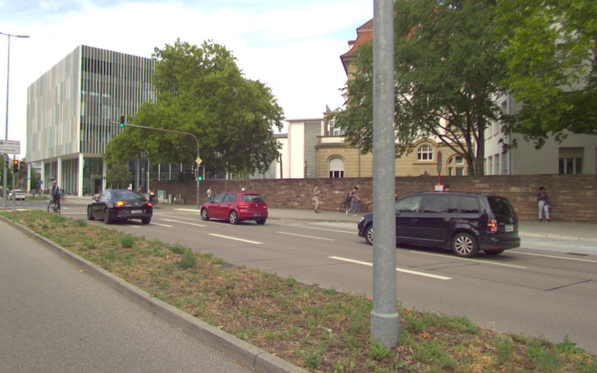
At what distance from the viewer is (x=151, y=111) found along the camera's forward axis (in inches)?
1442

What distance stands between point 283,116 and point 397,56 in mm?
39416

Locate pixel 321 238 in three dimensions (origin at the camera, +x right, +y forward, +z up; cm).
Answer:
(78, 1561, -174)

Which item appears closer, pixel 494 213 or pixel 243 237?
pixel 494 213

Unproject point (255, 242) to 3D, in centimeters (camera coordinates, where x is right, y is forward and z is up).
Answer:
(-130, 1303, -162)

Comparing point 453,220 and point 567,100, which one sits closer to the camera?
point 453,220

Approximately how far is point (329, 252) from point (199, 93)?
31.5 metres

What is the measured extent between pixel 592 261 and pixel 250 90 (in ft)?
98.2

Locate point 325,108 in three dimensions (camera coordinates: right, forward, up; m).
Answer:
(3.06, 52.39, 8.99)

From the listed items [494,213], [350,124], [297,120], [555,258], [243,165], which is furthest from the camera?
[297,120]

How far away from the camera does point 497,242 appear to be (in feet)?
36.0

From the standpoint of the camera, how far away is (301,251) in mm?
11336

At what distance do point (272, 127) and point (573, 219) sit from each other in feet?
81.8

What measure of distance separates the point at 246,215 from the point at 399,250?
8098 millimetres

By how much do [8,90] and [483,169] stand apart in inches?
1530

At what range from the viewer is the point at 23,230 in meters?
12.7

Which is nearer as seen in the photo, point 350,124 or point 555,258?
point 555,258

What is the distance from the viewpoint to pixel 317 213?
28.6 metres

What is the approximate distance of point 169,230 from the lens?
15.9m

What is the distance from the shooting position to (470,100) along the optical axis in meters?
23.1

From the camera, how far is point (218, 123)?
38.2 m

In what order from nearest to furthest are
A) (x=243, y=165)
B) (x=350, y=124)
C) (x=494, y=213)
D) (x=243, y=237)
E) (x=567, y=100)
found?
(x=494, y=213), (x=243, y=237), (x=567, y=100), (x=350, y=124), (x=243, y=165)

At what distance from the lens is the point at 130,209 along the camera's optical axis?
16567 mm
